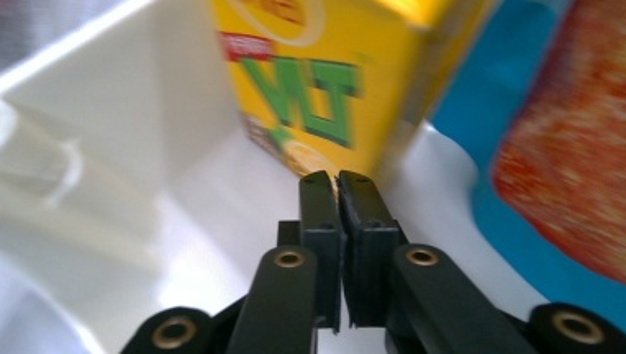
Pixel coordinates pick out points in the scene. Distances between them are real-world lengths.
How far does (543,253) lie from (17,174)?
16.1cm

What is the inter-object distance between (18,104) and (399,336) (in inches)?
4.20

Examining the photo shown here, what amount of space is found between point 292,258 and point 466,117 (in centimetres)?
11.4

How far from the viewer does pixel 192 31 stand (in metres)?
0.12

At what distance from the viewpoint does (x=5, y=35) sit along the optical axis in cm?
19.5

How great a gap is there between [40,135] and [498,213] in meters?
0.15

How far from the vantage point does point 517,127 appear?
0.387 ft

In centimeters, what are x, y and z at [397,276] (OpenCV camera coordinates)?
(1.6, 1.8, 6.6)

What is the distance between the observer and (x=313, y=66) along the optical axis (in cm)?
9.5

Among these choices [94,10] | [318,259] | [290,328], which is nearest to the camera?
[290,328]

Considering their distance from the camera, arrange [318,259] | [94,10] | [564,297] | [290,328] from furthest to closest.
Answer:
[94,10], [564,297], [318,259], [290,328]

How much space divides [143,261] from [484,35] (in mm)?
149

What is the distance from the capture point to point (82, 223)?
0.347ft

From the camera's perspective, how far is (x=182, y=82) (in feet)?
0.41

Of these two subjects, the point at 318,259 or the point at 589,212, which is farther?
the point at 589,212

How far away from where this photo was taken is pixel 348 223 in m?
0.08

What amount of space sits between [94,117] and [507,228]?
148 millimetres

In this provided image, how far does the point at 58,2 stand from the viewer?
207 millimetres

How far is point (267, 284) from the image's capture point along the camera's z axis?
0.06 m

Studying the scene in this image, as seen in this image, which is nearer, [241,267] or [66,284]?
[66,284]

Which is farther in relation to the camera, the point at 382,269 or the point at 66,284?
the point at 66,284

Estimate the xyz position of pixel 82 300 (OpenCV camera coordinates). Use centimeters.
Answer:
(-7.4, 4.0, 11.1)

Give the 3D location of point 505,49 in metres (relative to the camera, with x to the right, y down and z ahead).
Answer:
(0.064, -0.042, 0.120)
